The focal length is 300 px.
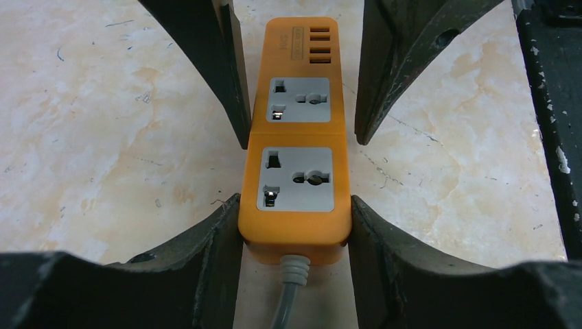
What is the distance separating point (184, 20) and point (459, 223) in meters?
0.16

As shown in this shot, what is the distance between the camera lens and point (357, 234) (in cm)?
11.8

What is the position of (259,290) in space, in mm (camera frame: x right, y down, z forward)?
(-18, 63, 148)

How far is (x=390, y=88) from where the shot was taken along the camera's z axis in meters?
0.13

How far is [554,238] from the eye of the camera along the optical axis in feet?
0.50

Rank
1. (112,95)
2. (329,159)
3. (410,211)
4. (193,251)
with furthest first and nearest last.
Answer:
(112,95), (410,211), (329,159), (193,251)

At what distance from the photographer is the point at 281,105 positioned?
15.9 centimetres

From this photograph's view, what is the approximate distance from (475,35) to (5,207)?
1.133 ft

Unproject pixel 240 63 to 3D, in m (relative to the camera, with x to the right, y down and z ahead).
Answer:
(-0.024, -0.045, 0.131)

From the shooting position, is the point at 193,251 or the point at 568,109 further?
the point at 568,109

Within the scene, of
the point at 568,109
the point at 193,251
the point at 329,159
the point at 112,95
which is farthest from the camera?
the point at 112,95

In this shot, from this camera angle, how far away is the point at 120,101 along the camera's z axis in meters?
0.21

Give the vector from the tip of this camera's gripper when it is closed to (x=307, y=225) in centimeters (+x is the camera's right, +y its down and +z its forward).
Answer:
(0.5, 0.6, -2.6)

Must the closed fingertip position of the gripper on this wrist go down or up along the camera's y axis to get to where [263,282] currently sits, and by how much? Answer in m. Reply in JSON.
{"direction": "down", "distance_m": 0.041}

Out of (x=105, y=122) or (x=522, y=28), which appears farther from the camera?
(x=522, y=28)

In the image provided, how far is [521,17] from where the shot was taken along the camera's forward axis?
238mm

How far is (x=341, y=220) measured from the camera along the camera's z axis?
12.4 centimetres

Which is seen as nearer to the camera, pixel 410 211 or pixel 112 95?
pixel 410 211

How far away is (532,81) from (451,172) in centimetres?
10.2

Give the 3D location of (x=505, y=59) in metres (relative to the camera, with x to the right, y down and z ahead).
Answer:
(0.155, -0.078, 0.217)

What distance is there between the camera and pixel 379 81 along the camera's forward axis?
0.14 m

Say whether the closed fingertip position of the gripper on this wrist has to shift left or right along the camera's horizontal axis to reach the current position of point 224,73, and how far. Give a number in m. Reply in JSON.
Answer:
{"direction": "left", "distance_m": 0.028}

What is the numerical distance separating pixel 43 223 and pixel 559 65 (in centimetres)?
35.2

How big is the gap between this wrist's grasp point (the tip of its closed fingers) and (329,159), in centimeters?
2.9

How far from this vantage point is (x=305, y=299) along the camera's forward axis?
0.474 ft

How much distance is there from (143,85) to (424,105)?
204mm

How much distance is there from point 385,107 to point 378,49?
1.08 inches
